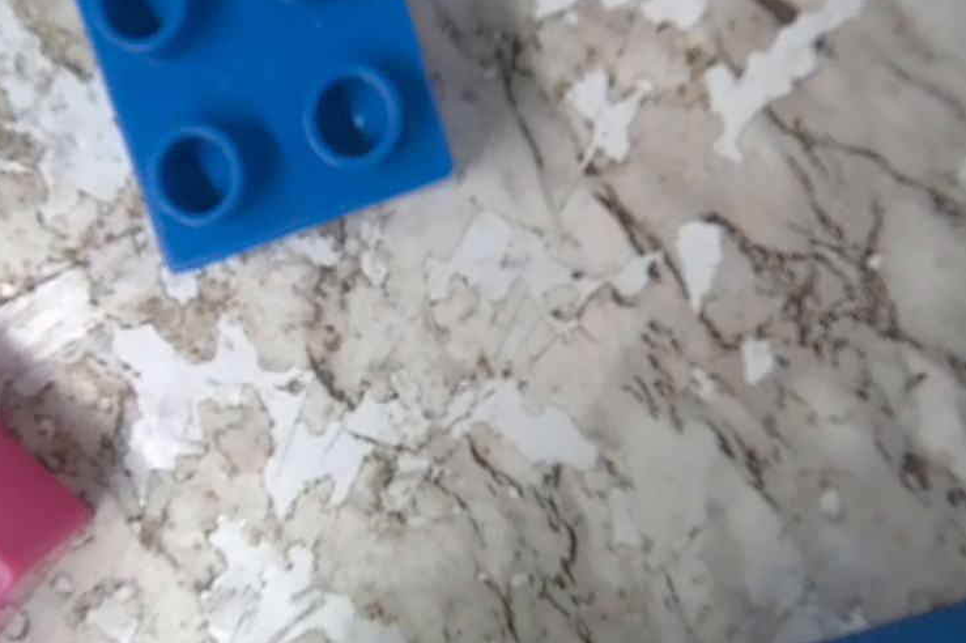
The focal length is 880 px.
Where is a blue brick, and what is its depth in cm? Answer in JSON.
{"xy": [241, 5], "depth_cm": 8.7}
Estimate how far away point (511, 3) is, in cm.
10.4
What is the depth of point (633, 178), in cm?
10.6
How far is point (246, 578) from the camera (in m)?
0.12
